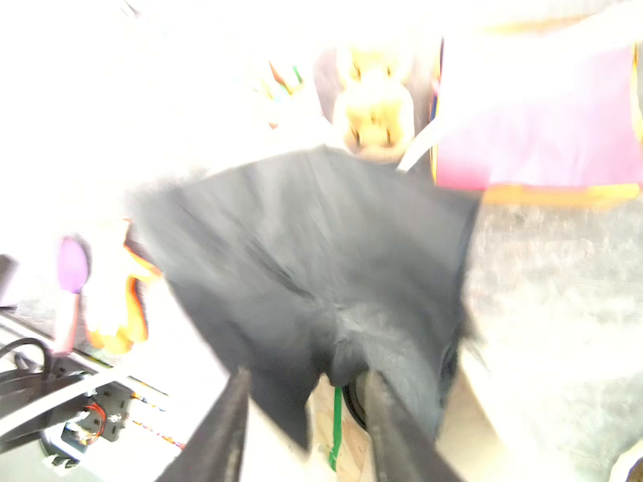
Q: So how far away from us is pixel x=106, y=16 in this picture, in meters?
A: About 0.602 m.
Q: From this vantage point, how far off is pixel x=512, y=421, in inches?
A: About 13.0 in.
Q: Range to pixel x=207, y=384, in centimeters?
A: About 40.5 cm.
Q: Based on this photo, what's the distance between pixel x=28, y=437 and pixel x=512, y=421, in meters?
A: About 0.586 m.
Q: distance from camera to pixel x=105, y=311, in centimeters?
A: About 44.3 cm.
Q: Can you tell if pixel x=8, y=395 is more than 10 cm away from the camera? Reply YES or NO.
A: YES.
